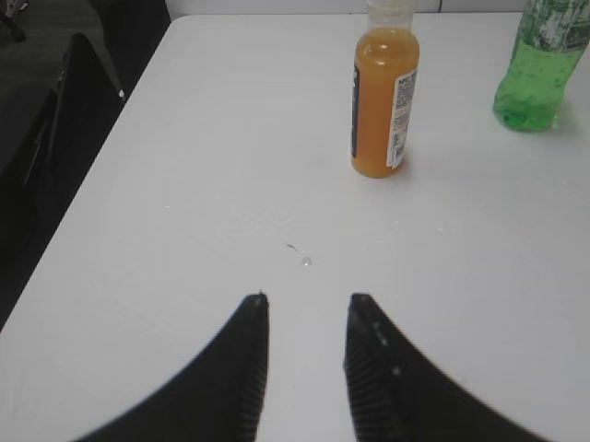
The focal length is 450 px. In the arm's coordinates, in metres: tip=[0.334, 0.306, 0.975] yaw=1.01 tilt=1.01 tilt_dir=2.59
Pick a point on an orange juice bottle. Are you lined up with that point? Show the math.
Orange juice bottle: at (383, 100)
Spot straight below the gripper: below the picture
Offset right in the picture ~ 0.064 m
Offset up in the picture ~ 0.247 m
Picture right, in the arm's axes = (cos(yaw), sin(yaw)) = (cos(1.01), sin(1.01)) = (0.532, 0.847)
Picture up, in the arm's axes = (-sin(yaw), cos(yaw)) = (-0.847, 0.532)
Move = offset right * picture right + offset up * picture up = 0.064 * (0.532, 0.847) + 0.247 * (-0.847, 0.532) = (-0.175, 0.186) m
Goal = tip + move = (0.334, 0.306) + (-0.175, 0.186) = (0.159, 0.492) m
Distance to move = sqrt((-0.175)**2 + 0.186**2) = 0.255 m
Lined up (within 0.02 m)? 0.255 >= 0.02, so no
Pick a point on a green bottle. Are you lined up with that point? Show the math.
Green bottle: at (540, 63)
Spot straight below the gripper: below the picture
Offset right in the picture ~ 0.213 m
Offset up in the picture ~ 0.309 m
Picture right, in the arm's axes = (cos(yaw), sin(yaw)) = (cos(1.01), sin(1.01)) = (0.532, 0.847)
Picture up, in the arm's axes = (-sin(yaw), cos(yaw)) = (-0.847, 0.532)
Move = offset right * picture right + offset up * picture up = 0.213 * (0.532, 0.847) + 0.309 * (-0.847, 0.532) = (-0.148, 0.345) m
Goal = tip + move = (0.334, 0.306) + (-0.148, 0.345) = (0.186, 0.651) m
Distance to move = sqrt((-0.148)**2 + 0.345**2) = 0.375 m
Lined up (within 0.02 m)? 0.375 >= 0.02, so no
